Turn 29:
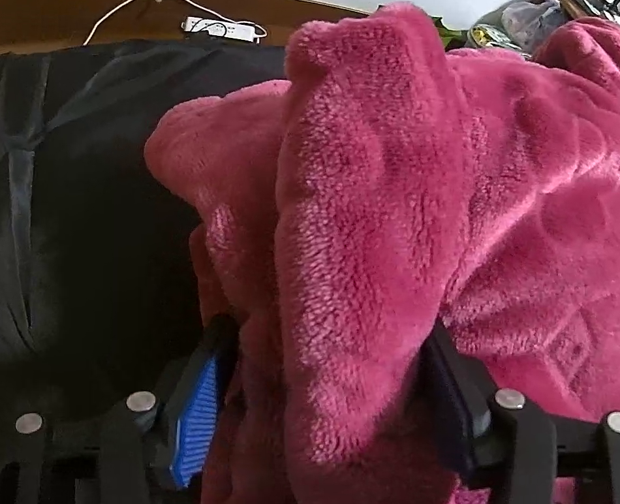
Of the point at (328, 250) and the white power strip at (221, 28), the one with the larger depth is the white power strip at (221, 28).
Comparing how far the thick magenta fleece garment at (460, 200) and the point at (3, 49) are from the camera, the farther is the point at (3, 49).
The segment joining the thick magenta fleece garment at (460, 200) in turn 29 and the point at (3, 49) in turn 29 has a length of 1499 mm.
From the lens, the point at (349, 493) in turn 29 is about 86 mm away.
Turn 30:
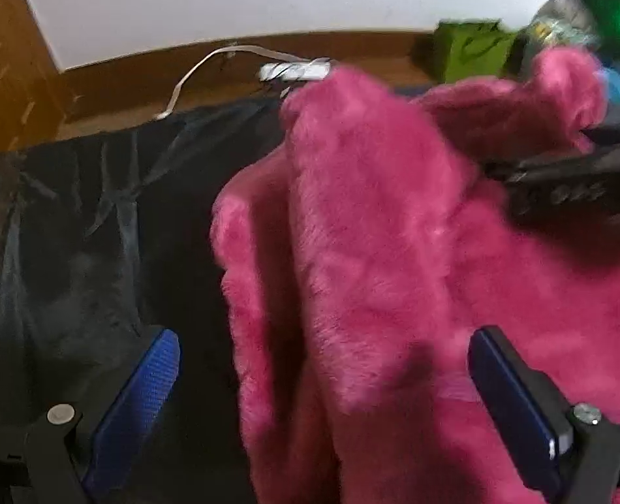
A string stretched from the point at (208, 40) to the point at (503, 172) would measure 1339 mm.
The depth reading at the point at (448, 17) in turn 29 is 1307 mm.
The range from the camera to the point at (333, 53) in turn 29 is 85 mm.
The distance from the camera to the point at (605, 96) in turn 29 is 127 mm.
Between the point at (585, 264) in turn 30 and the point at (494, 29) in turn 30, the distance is 1497 mm.
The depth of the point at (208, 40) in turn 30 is 1222 mm.
